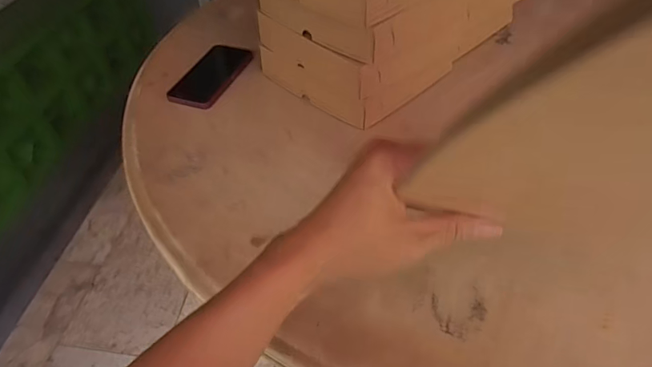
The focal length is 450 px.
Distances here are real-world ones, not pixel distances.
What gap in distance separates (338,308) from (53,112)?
5.426ft

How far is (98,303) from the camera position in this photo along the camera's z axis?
1306mm

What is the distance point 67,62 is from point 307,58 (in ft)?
4.846

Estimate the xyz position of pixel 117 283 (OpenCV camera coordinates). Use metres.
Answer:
(-0.624, 0.298, 1.346)

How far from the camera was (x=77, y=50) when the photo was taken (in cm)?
179.9

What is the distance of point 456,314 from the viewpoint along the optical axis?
460 mm

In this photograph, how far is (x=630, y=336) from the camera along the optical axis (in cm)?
44.1

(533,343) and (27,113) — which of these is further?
(27,113)

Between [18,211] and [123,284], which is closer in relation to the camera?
[123,284]

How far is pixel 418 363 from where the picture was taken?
1.416ft

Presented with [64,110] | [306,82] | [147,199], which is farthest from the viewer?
[64,110]

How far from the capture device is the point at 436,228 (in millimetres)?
286

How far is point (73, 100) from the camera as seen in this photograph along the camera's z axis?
1.803 m

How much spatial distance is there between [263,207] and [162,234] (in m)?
0.129

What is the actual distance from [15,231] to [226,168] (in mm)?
1294

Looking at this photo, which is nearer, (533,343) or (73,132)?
(533,343)

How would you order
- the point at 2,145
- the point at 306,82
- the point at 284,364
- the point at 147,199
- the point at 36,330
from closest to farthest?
the point at 284,364
the point at 147,199
the point at 306,82
the point at 36,330
the point at 2,145

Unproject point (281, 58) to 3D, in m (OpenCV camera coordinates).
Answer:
(-0.069, -0.196, 0.703)

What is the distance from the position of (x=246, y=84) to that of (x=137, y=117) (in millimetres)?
180

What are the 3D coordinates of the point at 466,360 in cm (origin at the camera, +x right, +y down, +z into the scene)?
(13.5, 17.1, 43.3)

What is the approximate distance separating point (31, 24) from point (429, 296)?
5.593 feet

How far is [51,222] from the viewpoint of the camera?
1.649 m

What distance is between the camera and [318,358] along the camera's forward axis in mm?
430
